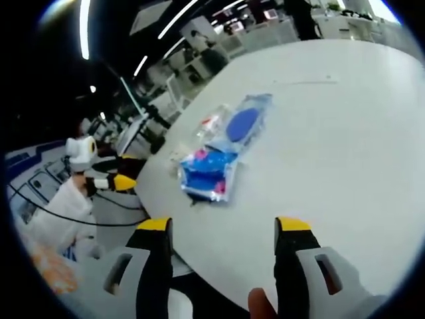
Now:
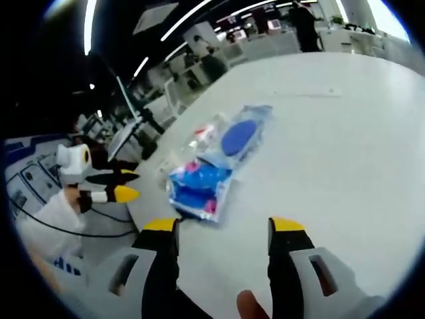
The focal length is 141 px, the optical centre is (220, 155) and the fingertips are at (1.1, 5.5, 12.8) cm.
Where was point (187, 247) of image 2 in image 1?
[200, 228]
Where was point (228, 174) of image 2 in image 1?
[235, 157]
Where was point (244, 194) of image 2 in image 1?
[249, 177]
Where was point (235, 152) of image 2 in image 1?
[240, 138]
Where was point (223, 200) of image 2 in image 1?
[231, 181]
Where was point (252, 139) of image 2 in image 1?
[254, 126]
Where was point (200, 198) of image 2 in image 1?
[210, 180]
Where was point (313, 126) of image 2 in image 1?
[311, 111]
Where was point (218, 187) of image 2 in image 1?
[226, 168]
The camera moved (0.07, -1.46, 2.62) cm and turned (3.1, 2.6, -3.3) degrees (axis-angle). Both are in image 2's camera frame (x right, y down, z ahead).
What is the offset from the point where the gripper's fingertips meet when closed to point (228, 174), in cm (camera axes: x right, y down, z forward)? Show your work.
In image 1: (235, 157)
Lens distortion: small
Without the rotation = (235, 157) rotated by (-3.1, -2.6, 3.3) degrees = (228, 165)
Disparity in y = 165 - 174 = -9 px, too small to triangulate
Estimated depth ≈ 25.5 cm
Right of the camera = (x - centre x) × depth / focal length = (228 - 220) × 25.5 / 141 = 1.4 cm
Down from the camera = (y - centre y) × depth / focal length = (174 - 155) × 25.5 / 141 = 3.4 cm
From the fingertips = (right, down, depth) - fingertips = (1.4, 3.4, 25.5) - (1.1, 5.5, 12.8) = (0.3, -2.1, 12.7) cm
Between the fingers? no
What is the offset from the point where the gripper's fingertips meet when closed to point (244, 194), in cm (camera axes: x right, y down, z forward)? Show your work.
In image 1: (249, 177)
Lens distortion: too large to triangulate
Estimated depth ≈ 25.3 cm
Right of the camera ≈ 4.4 cm
Down from the camera ≈ 7.2 cm
From the fingertips = (right, down, depth) - fingertips = (4.4, 7.2, 25.3) - (1.1, 5.5, 12.8) = (3.3, 1.7, 12.5) cm
Between the fingers? no
